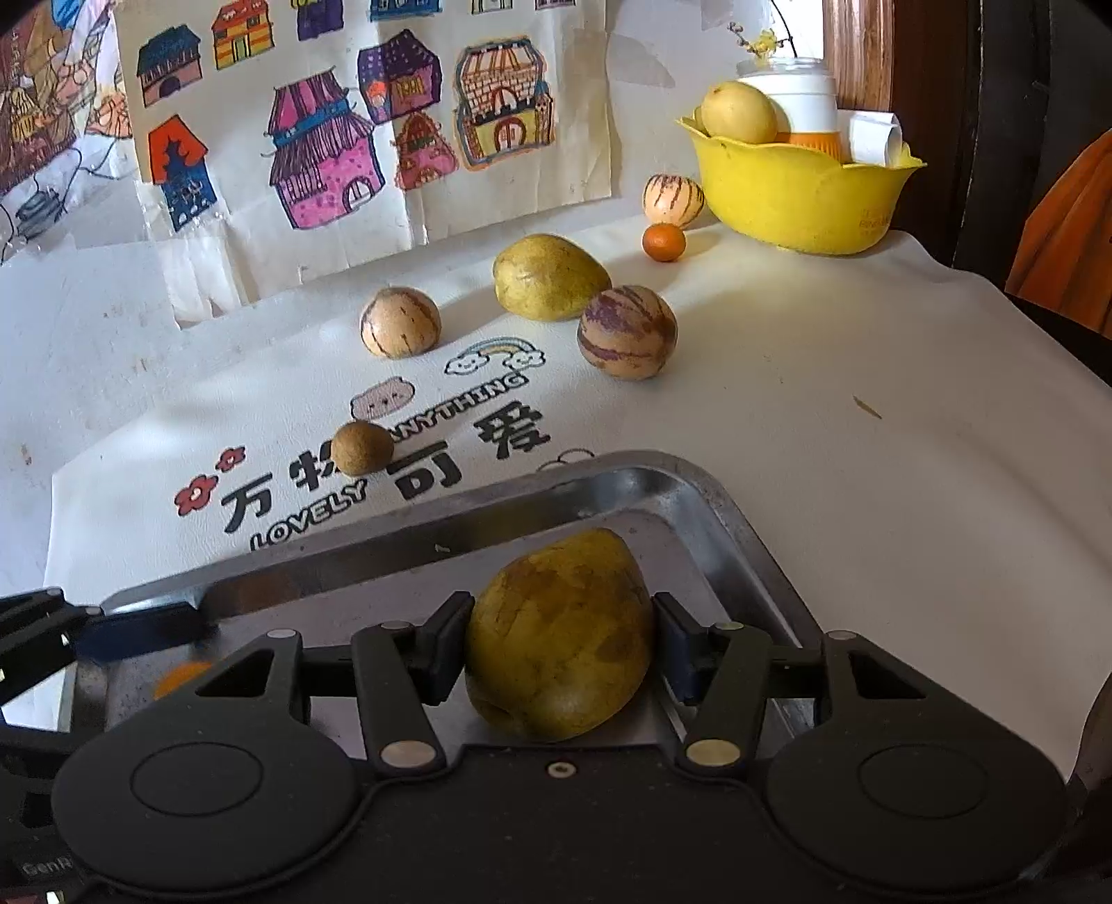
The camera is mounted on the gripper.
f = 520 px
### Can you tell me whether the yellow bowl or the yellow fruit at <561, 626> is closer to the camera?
That's the yellow fruit.

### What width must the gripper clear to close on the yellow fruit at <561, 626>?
4.8cm wide.

